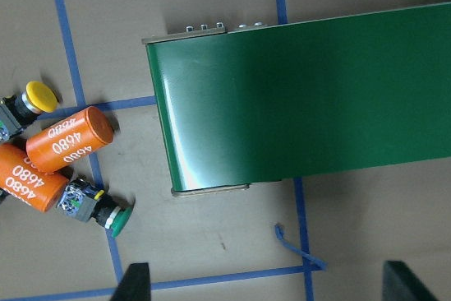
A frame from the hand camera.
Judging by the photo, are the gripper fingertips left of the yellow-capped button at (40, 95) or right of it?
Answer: Right
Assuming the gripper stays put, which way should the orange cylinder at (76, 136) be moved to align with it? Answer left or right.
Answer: Right
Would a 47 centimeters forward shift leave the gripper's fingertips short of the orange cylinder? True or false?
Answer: False
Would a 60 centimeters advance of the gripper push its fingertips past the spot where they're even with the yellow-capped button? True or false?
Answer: True
